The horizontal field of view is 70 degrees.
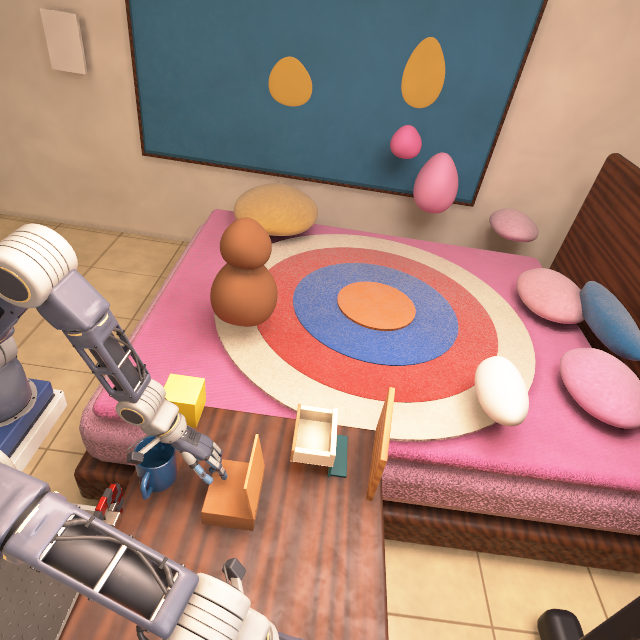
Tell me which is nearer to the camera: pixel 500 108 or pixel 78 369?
pixel 78 369

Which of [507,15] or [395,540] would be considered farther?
[507,15]

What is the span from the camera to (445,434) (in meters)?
1.554

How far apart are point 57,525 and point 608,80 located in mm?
3210

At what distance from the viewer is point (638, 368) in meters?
2.016

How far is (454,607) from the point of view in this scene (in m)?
1.623

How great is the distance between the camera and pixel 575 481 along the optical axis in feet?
5.040

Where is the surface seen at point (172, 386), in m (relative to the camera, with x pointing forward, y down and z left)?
(1.124, 0.165, 0.366)

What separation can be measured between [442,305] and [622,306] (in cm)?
79.0

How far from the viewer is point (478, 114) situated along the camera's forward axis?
8.755 ft

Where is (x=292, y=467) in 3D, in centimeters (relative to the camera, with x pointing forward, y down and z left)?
(109.2, 35.6, 6.6)

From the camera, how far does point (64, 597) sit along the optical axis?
1.335 metres

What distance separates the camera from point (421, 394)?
167.5cm

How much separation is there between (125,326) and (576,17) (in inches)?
115.79

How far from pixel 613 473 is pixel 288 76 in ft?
8.197

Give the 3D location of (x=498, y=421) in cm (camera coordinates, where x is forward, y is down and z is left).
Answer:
(145.7, 32.7, -57.5)

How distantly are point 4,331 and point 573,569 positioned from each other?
2.086 meters

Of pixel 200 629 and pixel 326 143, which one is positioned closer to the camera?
pixel 200 629

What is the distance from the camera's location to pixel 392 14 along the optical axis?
2.402 metres

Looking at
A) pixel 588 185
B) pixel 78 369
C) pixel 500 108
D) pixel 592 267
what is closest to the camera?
pixel 78 369

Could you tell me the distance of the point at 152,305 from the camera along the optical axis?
6.760 feet

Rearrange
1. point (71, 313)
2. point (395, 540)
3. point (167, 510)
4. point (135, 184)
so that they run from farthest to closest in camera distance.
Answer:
point (135, 184), point (395, 540), point (167, 510), point (71, 313)

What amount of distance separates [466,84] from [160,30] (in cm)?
174.5
